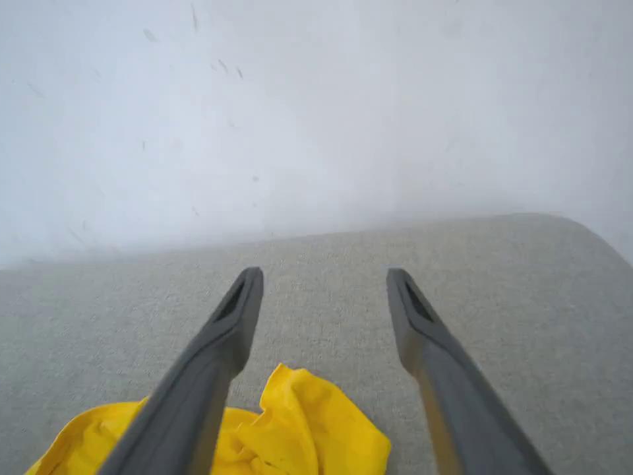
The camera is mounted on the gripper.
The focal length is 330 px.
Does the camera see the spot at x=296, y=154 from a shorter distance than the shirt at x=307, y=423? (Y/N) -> N.
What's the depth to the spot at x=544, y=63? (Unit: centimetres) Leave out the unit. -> 37
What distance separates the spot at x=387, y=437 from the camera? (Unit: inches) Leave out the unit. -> 8
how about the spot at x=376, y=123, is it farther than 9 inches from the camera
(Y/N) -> Y.
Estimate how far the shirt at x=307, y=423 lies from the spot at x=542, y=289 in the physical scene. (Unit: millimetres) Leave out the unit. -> 251
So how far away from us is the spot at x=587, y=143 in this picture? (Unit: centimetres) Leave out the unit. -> 42
